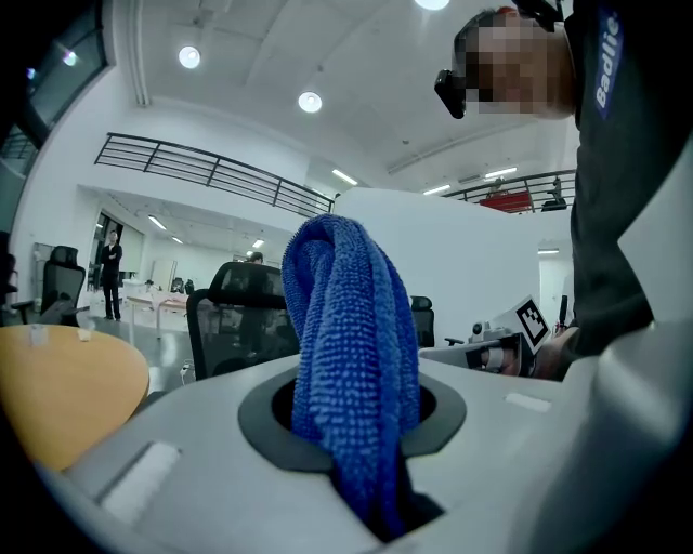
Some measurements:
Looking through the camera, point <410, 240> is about 2.38 m away.
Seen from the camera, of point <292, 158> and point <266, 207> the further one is point <292, 158>.
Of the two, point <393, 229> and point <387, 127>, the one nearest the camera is point <393, 229>.
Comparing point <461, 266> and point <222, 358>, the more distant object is point <461, 266>.
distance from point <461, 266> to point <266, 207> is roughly 3.83 m
